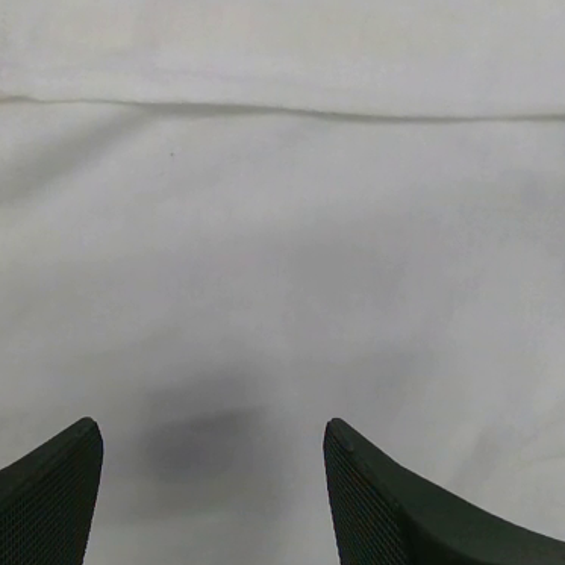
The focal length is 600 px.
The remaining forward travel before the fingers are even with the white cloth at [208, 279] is 5.1 centimeters.
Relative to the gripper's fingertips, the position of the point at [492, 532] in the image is lower.
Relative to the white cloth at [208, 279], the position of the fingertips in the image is lower.
